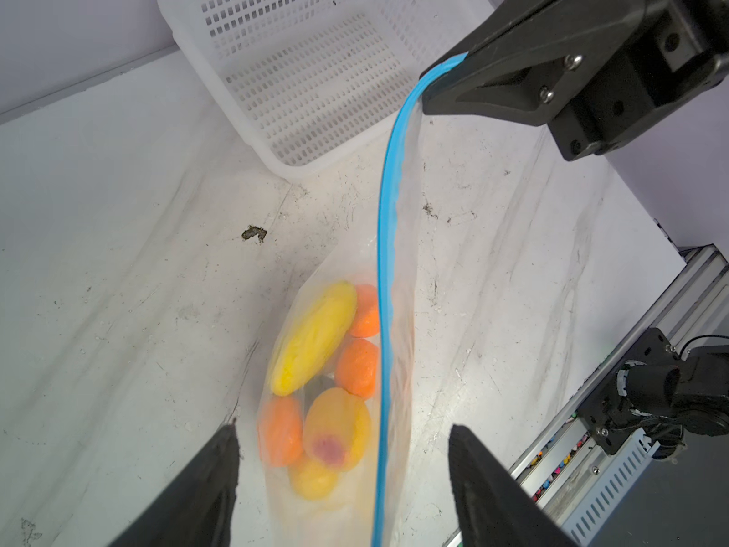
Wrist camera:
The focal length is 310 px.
Between the surface at (353, 318) and the surface at (508, 297), which is further from where the shot was taken? Answer: the surface at (508, 297)
Is the surface at (531, 458) nearer the camera than the surface at (20, 403), or is it the reverse? Answer: the surface at (20, 403)
In this picture, how far from the camera is the surface at (433, 234)? In centimeters, please. Answer: 46.1 cm
Measure how far the surface at (353, 318) and the surface at (508, 297) are from each other. In centimeters, please. Answer: 27.1 cm
depth from camera for the surface at (20, 226)
In centimeters, please. Answer: 33.7 cm
Given 80 cm, is the surface at (72, 416) nearer the camera than that? Answer: yes
